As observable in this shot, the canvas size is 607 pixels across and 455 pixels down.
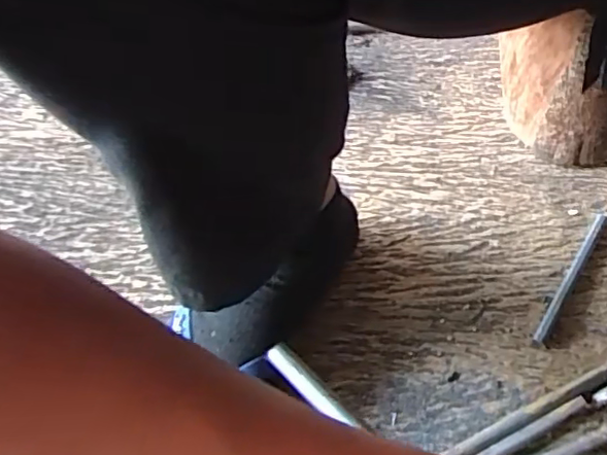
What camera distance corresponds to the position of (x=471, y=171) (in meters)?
0.587

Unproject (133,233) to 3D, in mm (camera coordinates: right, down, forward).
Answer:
(-150, 0, 594)

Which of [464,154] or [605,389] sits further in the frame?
[464,154]

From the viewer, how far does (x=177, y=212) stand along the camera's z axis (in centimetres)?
29.8

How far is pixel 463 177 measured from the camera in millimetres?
585

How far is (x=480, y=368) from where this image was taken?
0.481 metres

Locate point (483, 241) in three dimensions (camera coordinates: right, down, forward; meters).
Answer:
(0.175, 0.014, 0.541)

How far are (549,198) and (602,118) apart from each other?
0.320 ft

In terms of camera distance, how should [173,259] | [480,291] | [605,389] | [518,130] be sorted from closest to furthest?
[173,259] → [605,389] → [480,291] → [518,130]

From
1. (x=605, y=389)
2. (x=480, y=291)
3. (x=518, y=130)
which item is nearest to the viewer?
(x=605, y=389)

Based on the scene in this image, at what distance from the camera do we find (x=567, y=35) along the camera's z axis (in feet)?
1.482

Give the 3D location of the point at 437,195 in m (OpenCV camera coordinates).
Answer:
(0.139, -0.033, 0.578)

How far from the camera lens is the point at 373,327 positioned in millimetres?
515

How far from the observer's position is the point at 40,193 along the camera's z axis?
24.91 inches

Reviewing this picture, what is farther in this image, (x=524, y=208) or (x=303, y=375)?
(x=524, y=208)

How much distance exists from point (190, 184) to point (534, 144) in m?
0.412

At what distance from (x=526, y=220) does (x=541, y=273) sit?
0.195 ft

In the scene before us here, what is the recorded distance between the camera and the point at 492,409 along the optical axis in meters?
0.461

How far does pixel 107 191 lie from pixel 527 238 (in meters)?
0.417

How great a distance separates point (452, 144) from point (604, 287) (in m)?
0.218

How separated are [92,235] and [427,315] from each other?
0.318m

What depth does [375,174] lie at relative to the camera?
0.598m
